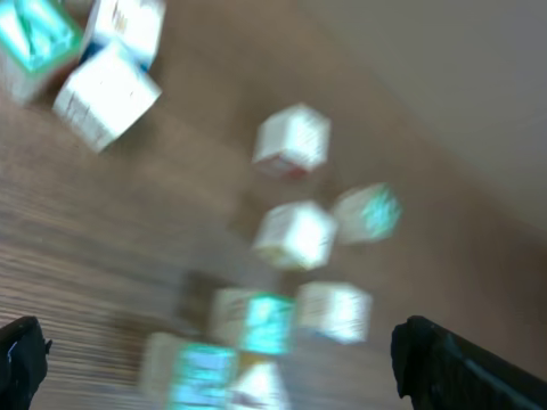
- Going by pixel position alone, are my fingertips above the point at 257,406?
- yes
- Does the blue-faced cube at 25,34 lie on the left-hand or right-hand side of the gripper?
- left
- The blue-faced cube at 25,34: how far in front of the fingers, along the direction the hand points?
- 0.085 metres
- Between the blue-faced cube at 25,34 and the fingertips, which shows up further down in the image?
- the fingertips
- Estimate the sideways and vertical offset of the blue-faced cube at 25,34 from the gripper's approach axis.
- left 0.077 metres, up 0.069 metres
